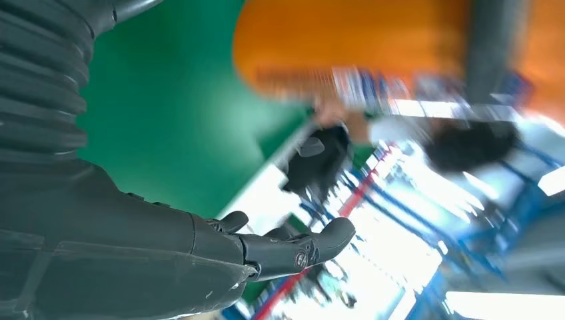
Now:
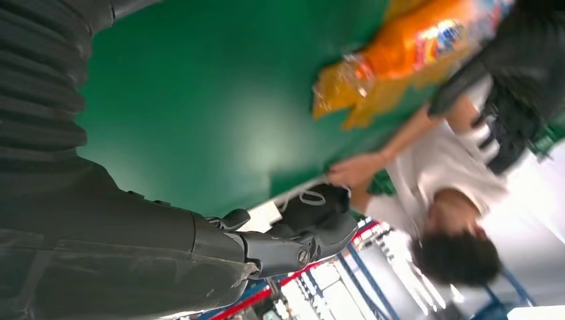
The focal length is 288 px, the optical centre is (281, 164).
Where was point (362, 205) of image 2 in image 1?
[363, 134]
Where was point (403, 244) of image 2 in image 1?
[422, 165]
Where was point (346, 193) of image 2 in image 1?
[342, 129]
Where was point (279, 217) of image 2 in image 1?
[285, 179]
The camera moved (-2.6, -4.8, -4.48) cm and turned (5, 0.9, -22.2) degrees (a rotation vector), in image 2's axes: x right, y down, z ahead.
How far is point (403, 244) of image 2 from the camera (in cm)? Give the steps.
Same point in image 1: (422, 165)
Lens distortion: small
Corrected for the turn = (422, 165) rotated by (-5, -0.9, 22.2) degrees = (403, 242)
Parallax in y = 242 − 244 = -2 px, too small to triangulate
Depth ≈ 408.2 cm
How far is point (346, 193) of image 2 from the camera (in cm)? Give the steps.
Same point in image 1: (342, 129)
Lens distortion: small
Corrected for the turn = (342, 129) rotated by (-5, -0.9, 22.2) degrees = (341, 178)
Parallax in y = 178 − 193 = -15 px
Pixels from centre = 178 − 164 = 14 px
Depth = (focal length × move down − pixels from centre × move ahead) / parallax = (288 × (-4.8) − 14 × (-4.48)) / (-15) = (-1382.4 − (-62.72)) / (-15) = -1319.68 / (-15) = 88.0 cm
